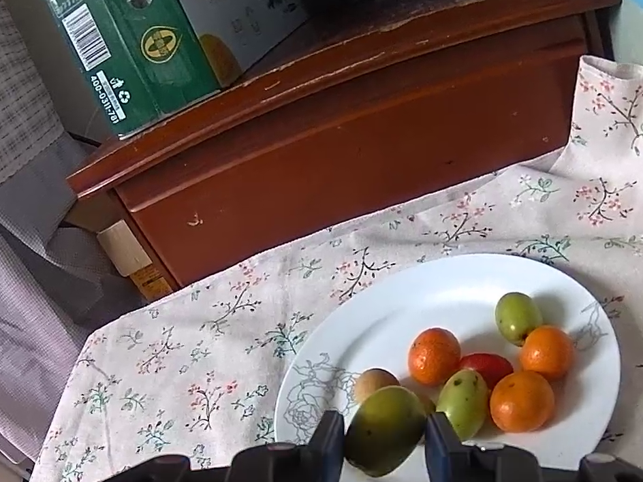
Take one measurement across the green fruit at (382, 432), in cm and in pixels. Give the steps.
Real size ~ 2.7 cm
Endpoints: (358, 469), (411, 392)
Size in the image = sqrt((411 - 358)**2 + (469 - 392)**2) = 93 px
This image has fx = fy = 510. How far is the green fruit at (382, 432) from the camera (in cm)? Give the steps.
Distance = focal length * real size / size in the image = 510 * 2.7 / 93 = 14.8 cm
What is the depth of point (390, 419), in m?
0.139
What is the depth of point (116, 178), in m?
0.395
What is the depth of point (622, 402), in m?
0.244
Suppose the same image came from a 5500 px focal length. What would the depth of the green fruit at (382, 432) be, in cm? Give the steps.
Distance = focal length * real size / size in the image = 5500 * 2.7 / 93 = 159.7 cm
